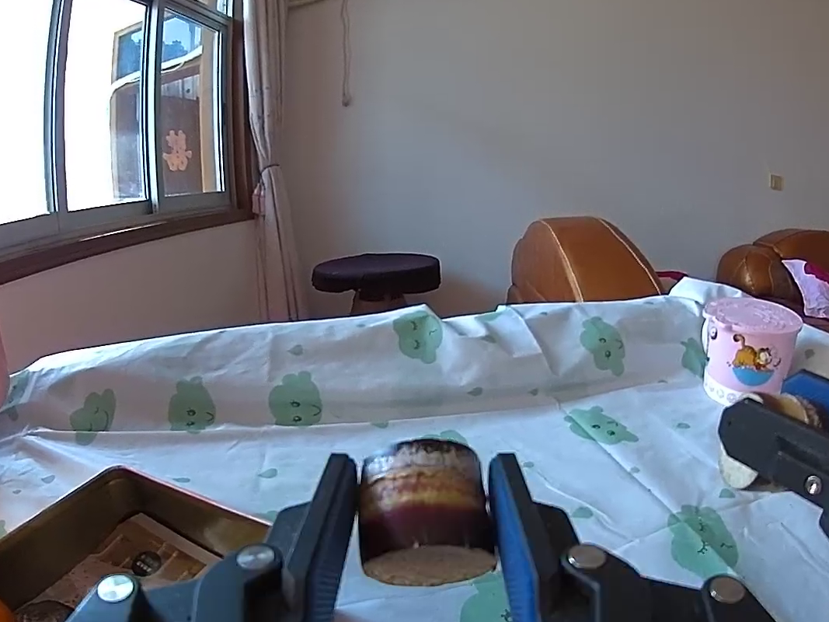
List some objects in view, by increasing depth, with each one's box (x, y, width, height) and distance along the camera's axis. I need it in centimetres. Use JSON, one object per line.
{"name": "pink cartoon cup", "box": [702, 298, 101, 107], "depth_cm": 34.0}
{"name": "brown leather sofa", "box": [507, 216, 160, 87], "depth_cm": 133.1}
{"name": "dark round stool", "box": [312, 253, 129, 61], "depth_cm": 204.8}

